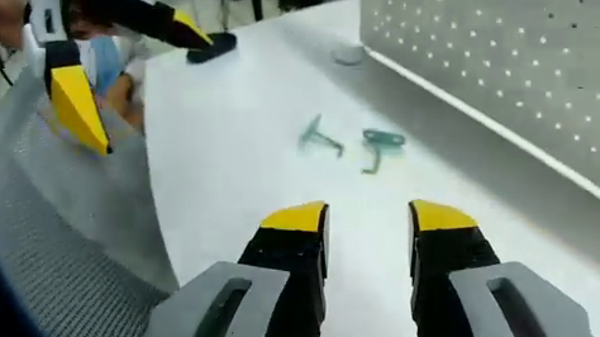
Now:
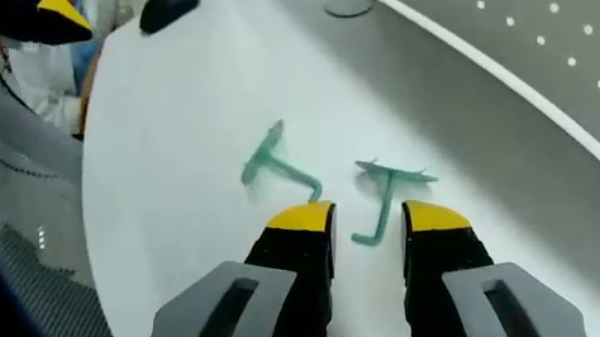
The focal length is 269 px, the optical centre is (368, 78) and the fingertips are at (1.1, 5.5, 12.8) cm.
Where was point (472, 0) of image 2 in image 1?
[441, 61]
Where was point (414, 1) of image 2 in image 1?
[394, 57]
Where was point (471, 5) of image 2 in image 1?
[440, 64]
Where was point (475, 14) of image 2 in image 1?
[444, 70]
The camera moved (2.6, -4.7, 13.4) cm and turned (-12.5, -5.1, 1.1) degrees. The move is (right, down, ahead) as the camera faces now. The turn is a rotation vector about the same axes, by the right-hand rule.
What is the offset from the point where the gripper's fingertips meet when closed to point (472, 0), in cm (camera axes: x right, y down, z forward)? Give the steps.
In image 1: (441, 61)
Lens distortion: too large to triangulate
Depth ≈ 18.3 cm
Right of the camera ≈ 7.7 cm
Down from the camera ≈ -5.8 cm
Offset = (right, down, depth) - fingertips = (7.7, -5.8, 18.3) - (1.1, 5.5, 12.8) = (6.6, -11.3, 5.5) cm
Is that point where the fingertips would close? no
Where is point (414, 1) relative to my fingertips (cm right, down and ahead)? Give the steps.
In image 1: (394, 57)
Lens distortion: small
With the camera's turn undone = (394, 57) rotated by (12.5, 5.1, -1.1) degrees = (419, -6)
Shift in y = -6 - 1 = -7 px, too small to triangulate
Depth ≈ 23.6 cm
Right of the camera ≈ 4.2 cm
Down from the camera ≈ -7.0 cm
Offset = (right, down, depth) - fingertips = (4.2, -7.0, 23.6) - (1.1, 5.5, 12.8) = (3.1, -12.5, 10.8) cm
Is that point where the fingertips would close? no
